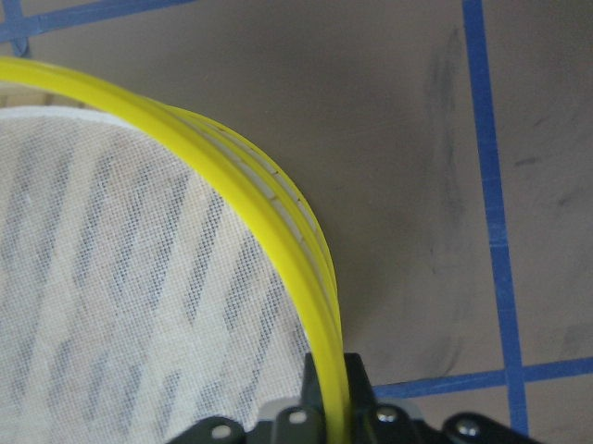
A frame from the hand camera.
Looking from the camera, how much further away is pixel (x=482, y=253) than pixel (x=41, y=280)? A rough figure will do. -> About 0.08 metres.
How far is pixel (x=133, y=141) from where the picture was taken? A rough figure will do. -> About 0.14 metres.
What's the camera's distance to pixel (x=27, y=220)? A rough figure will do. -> About 0.15 metres.
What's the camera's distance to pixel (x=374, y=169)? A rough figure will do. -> About 0.23 metres.
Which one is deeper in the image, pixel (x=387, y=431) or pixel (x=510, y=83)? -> Pixel (x=510, y=83).
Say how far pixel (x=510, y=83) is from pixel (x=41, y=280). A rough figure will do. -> About 0.23 metres.
